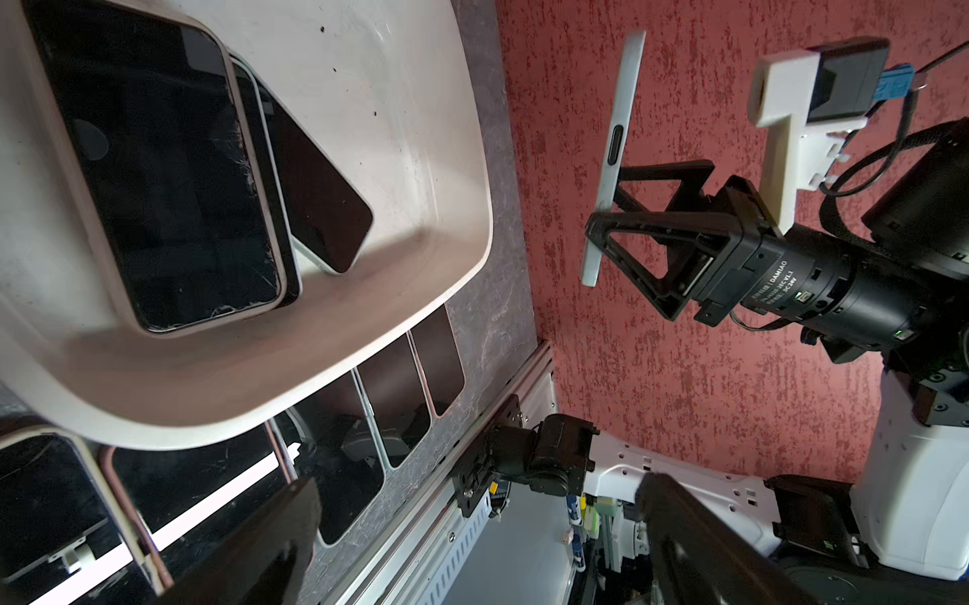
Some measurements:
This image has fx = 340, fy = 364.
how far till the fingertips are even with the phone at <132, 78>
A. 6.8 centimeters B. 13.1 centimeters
B

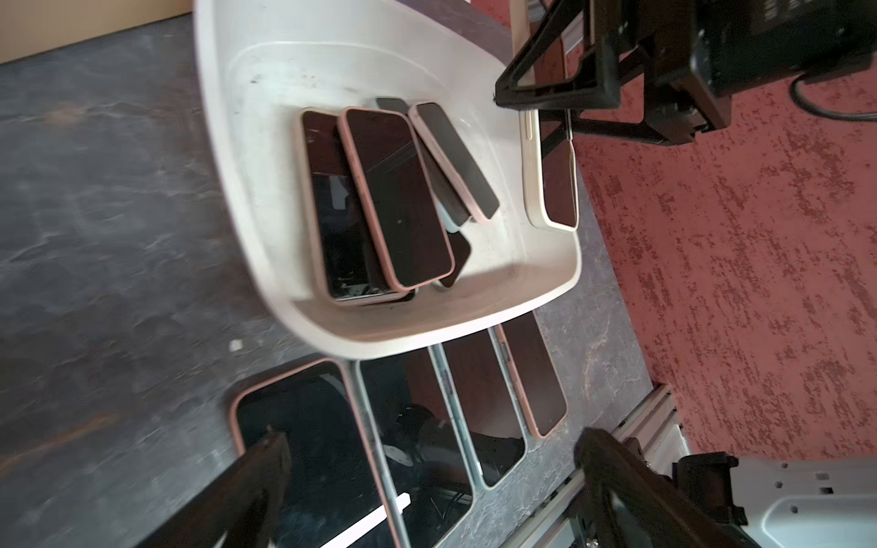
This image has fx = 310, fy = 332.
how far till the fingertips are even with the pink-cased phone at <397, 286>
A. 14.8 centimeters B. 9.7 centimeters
A

